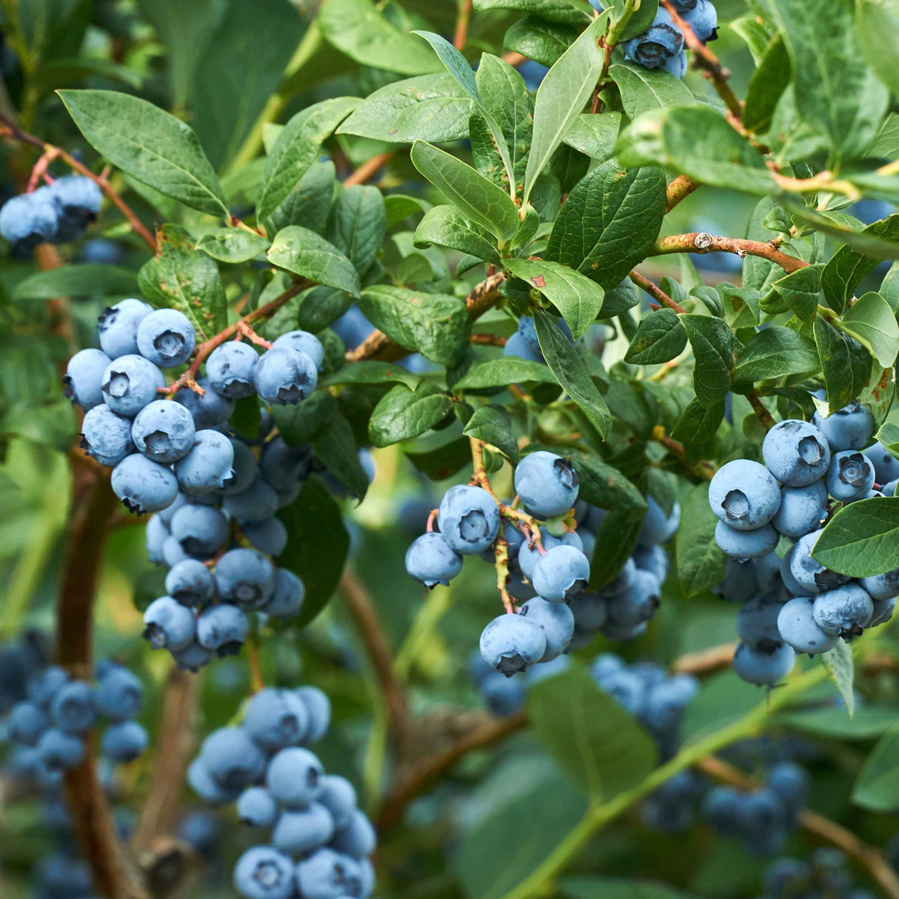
The camera is separated from the green leaf located at x=562, y=99 by 35.6 centimeters.
Given the spot at x=808, y=358 and the spot at x=189, y=624, the farther one from the lens is the spot at x=189, y=624.
Taking depth into account, the green leaf located at x=562, y=99 and the spot at x=772, y=94 are 4.9 centimeters apart.
The distance from the camera to the spot at x=851, y=593 is 35.9 centimeters.
